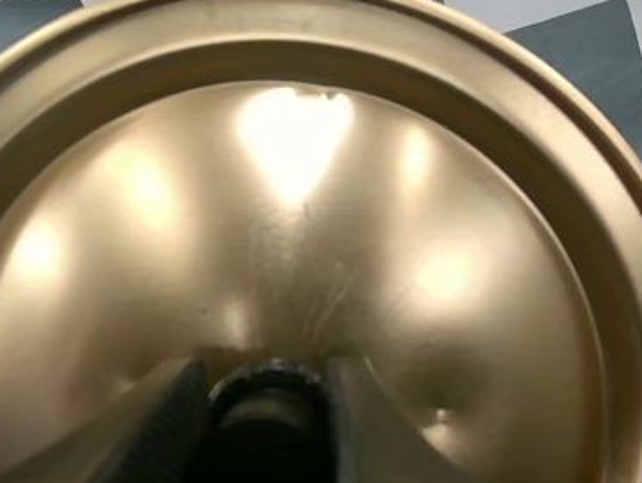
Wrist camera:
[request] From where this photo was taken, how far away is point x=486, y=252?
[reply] approximately 150 millimetres
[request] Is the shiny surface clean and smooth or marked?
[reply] Marked with light scratches
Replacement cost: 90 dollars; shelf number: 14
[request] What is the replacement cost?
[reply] The replacement cost is 90 dollars.
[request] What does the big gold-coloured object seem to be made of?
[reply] Shiny metal
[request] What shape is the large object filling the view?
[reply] Round
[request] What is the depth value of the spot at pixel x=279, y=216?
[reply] approximately 150 millimetres
